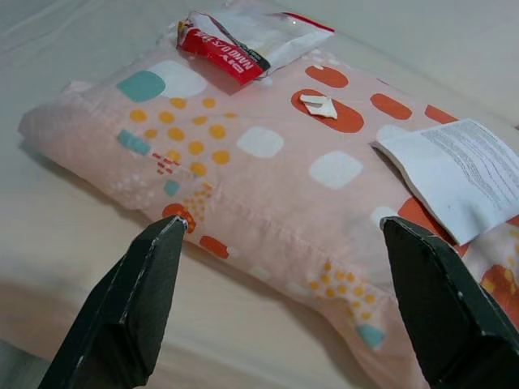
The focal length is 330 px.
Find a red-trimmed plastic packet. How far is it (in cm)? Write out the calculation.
Position in the image: (249, 40)
Endpoints: (179, 22), (296, 58)
Apparent size = √((296 - 179)² + (58 - 22)²) = 122 px
True size ≈ 14.0 cm
Depth = focal length · true size / apparent size = 330 · 14.0 / 122 = 37.9 cm
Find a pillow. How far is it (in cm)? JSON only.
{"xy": [284, 190], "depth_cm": 29.1}
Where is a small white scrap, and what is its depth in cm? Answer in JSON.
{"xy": [319, 105], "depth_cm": 34.1}
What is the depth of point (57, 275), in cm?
32.6
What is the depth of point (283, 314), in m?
0.341
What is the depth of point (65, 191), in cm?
37.9
